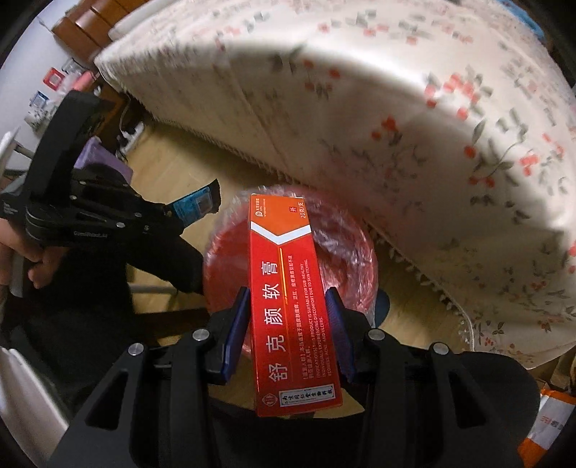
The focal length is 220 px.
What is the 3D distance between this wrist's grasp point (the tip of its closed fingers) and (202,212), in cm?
13.1

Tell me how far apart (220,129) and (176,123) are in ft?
1.191

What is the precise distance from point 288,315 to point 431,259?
0.842 ft

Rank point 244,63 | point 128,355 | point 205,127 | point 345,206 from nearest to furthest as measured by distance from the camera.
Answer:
point 128,355 → point 244,63 → point 345,206 → point 205,127

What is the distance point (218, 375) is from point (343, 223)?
1.093ft

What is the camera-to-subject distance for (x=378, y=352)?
0.066 meters

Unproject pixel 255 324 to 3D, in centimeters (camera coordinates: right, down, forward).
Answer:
(-1.4, 4.1, 10.0)

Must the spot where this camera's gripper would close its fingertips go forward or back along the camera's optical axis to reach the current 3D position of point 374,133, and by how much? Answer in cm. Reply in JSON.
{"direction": "forward", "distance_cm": 3.4}

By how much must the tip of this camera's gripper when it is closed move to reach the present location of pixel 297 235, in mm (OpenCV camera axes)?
(7, -40, 12)

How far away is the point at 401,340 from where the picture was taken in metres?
0.527

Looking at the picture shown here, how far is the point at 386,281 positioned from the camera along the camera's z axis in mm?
571

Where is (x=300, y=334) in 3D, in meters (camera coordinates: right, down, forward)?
(0.007, 0.045, 0.100)

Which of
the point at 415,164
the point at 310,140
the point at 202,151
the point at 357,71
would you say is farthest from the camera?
the point at 202,151

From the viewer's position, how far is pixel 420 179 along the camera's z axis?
166 mm

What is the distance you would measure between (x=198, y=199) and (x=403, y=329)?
2.014 feet

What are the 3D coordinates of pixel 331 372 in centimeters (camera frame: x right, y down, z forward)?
(2.2, 6.2, 8.9)

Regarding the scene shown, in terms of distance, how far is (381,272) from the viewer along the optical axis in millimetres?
579

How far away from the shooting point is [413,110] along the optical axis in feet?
0.380

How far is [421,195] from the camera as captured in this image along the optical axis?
0.182 m

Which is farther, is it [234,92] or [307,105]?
[234,92]

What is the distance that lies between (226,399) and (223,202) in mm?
693

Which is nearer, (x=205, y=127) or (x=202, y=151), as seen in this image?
(x=205, y=127)

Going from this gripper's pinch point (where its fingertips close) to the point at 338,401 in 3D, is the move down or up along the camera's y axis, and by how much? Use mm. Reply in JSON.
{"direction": "down", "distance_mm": 38}

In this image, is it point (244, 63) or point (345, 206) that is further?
point (345, 206)

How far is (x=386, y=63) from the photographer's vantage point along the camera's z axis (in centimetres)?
10.8

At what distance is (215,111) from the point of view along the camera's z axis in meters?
0.355

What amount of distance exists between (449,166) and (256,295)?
0.536 feet
